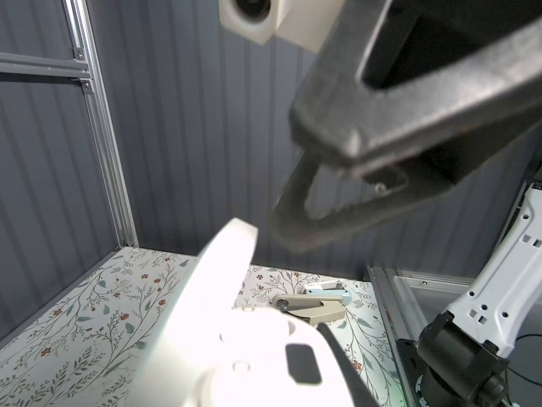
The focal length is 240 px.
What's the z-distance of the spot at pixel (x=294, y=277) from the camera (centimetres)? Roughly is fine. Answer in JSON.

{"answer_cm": 62}

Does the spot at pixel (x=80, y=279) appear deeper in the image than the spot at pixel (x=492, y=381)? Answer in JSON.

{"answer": true}

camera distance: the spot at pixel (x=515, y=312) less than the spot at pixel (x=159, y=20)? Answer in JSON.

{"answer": true}

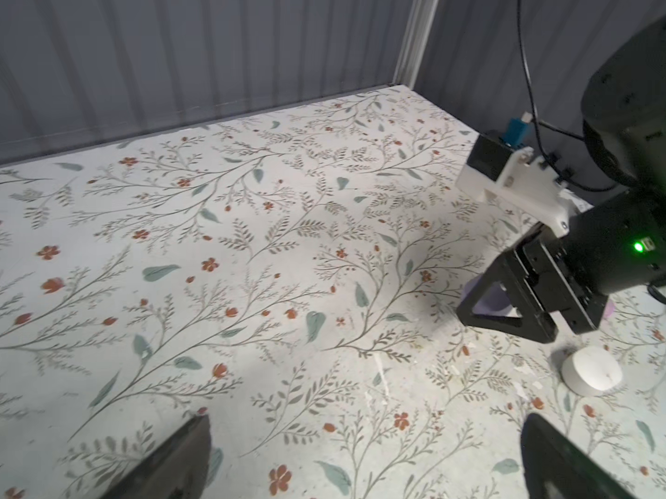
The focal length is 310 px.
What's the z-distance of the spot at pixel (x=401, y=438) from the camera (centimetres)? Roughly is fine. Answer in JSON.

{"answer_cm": 26}

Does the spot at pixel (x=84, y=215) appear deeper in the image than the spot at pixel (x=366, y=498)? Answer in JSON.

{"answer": true}

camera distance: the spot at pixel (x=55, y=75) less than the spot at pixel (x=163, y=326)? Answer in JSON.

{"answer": false}

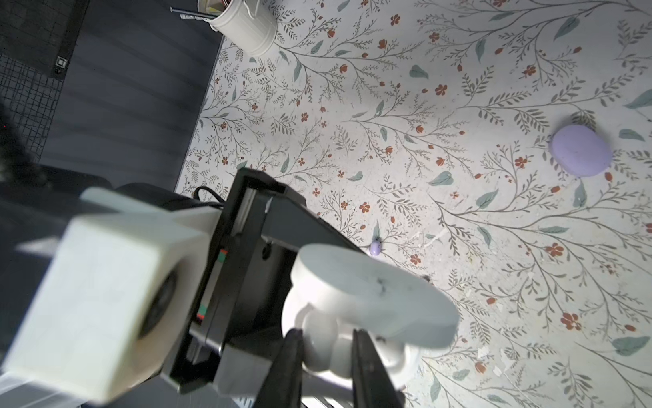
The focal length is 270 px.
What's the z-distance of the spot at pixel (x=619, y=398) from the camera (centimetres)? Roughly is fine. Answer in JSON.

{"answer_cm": 29}

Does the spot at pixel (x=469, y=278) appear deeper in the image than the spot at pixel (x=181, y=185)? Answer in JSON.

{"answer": false}

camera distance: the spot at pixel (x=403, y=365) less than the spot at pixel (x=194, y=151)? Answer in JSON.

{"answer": true}

